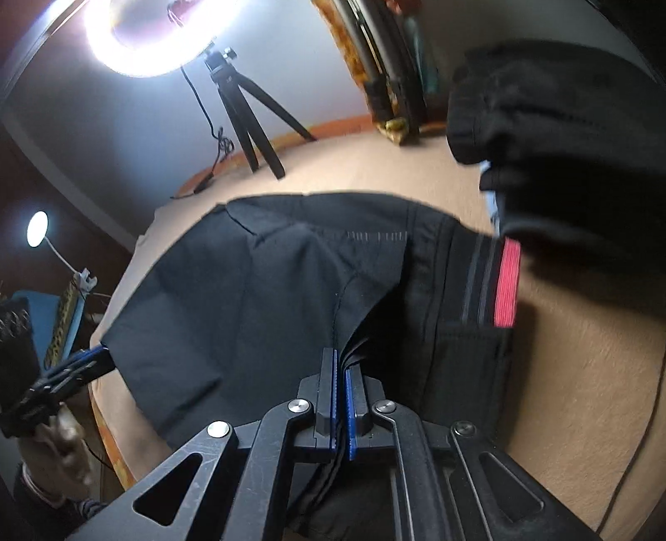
From where the camera is, is the spot at (542, 273) the more distant one compared to the black tripod seen at (246, 121)? Yes or no?
Answer:
no
How much distance lies between the black tripod seen at (246, 121) and the spot at (160, 308), point to point? (Unit: centimeters)
Answer:
roughly 24.3 cm
farther from camera: the spot at (256, 344) or the spot at (195, 219)?
Answer:
Farther: the spot at (195, 219)
I want to know how far the spot at (292, 169) is from the camera. (Unit: centimeters)
Answer:
Somewhere near 32.2 cm.
how much further back is the spot at (160, 308) compared to the spot at (374, 357)
(Unit: centimeters)
Answer:
11.1 cm farther.
